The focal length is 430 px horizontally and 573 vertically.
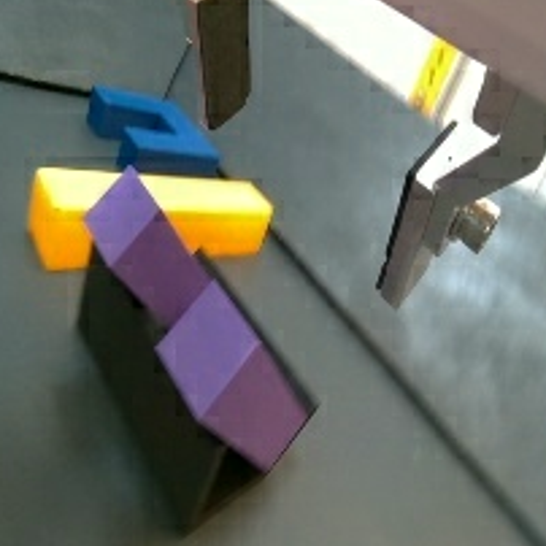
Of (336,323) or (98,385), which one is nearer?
(98,385)

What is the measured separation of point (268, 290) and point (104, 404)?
181 millimetres

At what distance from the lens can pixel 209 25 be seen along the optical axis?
0.138m

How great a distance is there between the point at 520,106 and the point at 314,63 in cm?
48.3

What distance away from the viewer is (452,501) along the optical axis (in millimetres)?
302

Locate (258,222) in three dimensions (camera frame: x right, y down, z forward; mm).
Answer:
(-14, -35, 398)

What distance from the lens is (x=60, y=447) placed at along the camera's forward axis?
201 mm

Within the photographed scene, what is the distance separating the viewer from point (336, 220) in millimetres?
444

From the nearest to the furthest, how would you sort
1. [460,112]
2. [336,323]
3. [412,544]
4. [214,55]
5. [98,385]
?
[214,55] < [98,385] < [412,544] < [336,323] < [460,112]

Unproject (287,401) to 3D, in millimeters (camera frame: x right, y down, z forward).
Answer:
(7, 46, 204)

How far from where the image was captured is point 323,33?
61.2 cm

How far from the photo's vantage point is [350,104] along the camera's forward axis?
1.626ft

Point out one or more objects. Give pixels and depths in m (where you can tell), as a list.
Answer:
- blue U-block [155, 125]
- fixture [133, 406]: 0.218 m
- yellow bar [60, 222]: 0.264 m

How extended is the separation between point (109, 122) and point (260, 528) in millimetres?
339

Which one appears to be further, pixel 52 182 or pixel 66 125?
pixel 66 125

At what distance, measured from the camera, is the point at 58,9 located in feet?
1.487

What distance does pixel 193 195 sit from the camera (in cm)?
34.8

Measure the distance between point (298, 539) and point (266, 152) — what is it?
13.58 inches
